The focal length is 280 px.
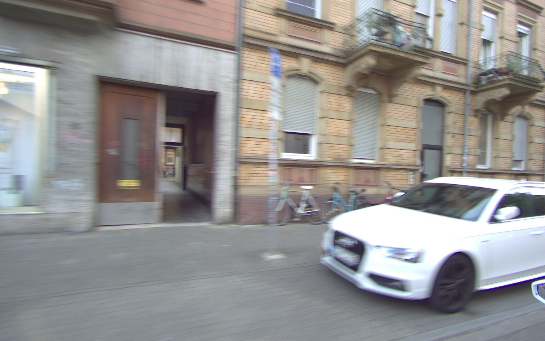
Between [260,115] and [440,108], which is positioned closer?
[260,115]

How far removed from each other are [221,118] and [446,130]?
7.84m

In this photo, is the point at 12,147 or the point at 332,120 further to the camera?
the point at 332,120

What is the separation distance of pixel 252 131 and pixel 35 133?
15.1 ft

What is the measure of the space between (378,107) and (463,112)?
3.71 meters

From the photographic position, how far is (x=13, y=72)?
545 centimetres

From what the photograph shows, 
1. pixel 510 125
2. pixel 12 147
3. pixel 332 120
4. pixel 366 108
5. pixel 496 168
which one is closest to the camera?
pixel 12 147

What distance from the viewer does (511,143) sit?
37.7 feet

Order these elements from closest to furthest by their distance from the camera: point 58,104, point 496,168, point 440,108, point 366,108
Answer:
point 58,104 → point 366,108 → point 440,108 → point 496,168

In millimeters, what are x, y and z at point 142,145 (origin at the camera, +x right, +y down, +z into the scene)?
(-2992, -587, 6317)

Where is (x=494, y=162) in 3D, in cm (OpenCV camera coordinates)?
(844, -38, 1076)

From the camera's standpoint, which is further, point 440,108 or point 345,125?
point 440,108

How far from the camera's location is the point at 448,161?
9.70 m

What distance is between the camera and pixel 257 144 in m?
7.05

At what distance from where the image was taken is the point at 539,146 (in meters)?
11.9

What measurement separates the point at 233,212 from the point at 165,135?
1228 cm

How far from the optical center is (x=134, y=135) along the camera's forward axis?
623 centimetres

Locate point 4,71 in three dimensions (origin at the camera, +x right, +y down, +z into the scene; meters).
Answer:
(-5.29, -1.89, 5.46)

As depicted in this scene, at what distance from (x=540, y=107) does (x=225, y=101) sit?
1357 centimetres

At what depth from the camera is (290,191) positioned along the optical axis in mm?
7025

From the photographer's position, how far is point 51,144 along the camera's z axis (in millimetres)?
5301

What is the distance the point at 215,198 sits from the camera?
6571mm

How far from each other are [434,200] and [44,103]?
7409mm
